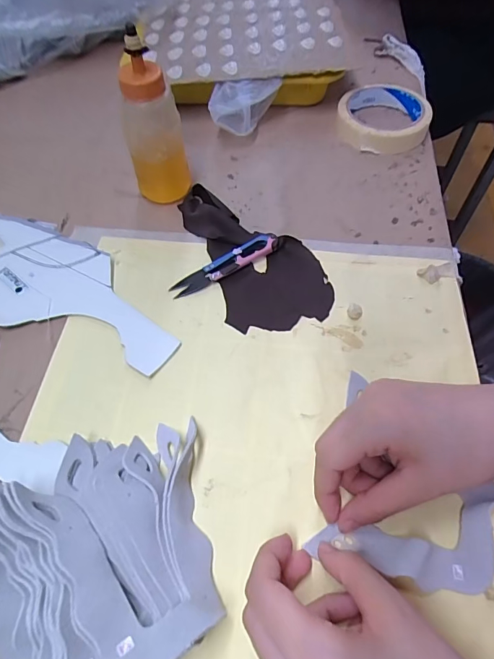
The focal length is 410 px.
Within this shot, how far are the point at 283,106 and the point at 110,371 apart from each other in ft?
1.194

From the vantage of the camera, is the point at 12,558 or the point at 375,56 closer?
the point at 12,558

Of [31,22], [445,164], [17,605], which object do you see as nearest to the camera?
[17,605]

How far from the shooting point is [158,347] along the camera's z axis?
0.312 meters

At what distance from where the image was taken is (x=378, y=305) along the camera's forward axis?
331 mm

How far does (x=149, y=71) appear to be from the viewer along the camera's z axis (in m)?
0.313

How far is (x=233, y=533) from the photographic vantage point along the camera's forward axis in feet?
0.806

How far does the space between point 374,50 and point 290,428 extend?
20.03 inches

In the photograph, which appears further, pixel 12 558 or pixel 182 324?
pixel 182 324

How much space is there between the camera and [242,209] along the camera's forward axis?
0.390m

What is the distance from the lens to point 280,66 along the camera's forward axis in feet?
1.429

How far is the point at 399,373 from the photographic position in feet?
0.987

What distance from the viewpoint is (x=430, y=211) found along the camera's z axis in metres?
0.385

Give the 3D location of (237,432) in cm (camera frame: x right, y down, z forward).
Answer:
(-0.7, 7.0, 27.8)

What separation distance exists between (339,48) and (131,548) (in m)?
0.524

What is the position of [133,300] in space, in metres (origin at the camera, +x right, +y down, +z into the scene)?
(-0.093, -0.024, 0.335)

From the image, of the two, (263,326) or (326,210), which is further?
(326,210)

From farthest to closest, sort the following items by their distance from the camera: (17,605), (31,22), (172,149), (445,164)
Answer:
1. (445,164)
2. (31,22)
3. (172,149)
4. (17,605)

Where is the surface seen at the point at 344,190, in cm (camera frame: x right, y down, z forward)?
(9.6, -13.6, 40.0)

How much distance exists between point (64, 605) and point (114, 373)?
146 mm

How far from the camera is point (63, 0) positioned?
1.535 ft

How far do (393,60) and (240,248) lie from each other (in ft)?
1.211

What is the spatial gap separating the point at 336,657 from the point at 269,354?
0.183m
